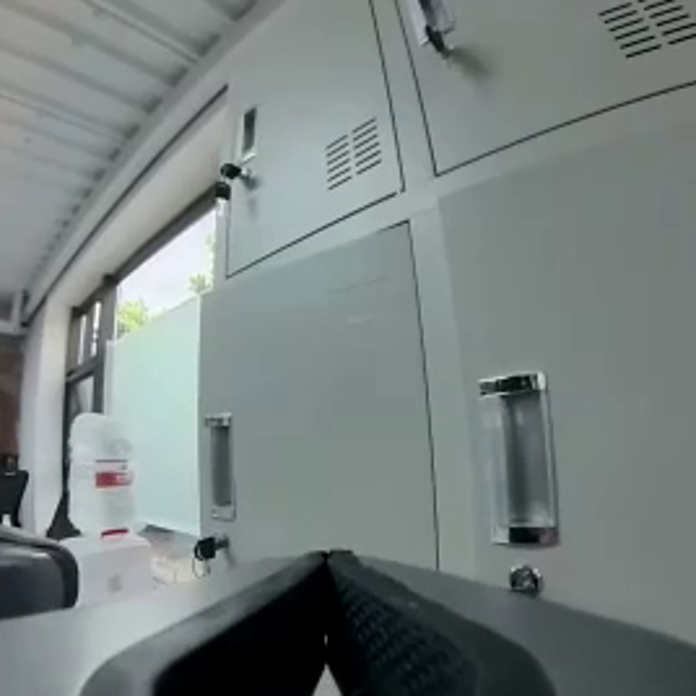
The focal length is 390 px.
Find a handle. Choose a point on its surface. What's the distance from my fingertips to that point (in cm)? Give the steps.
Where the fingertips would meet: at (308, 545), depth ≈ 10.7 cm
Handle: at (512, 458), depth ≈ 23.8 cm
Forward = object depth - fingertip depth = 23.8 - 10.7 = 13.1 cm
Right of the fingertips ≈ 12.4 cm
Down from the fingertips ≈ 1.0 cm
Distance = sqrt(forward^2 + right^2 + down^2) = sqrt(13.1^2 + 12.4^2 + 1.0^2) = 18.1 cm
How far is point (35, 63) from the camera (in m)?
1.31
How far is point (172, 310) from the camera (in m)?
2.14
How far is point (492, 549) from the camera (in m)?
0.24
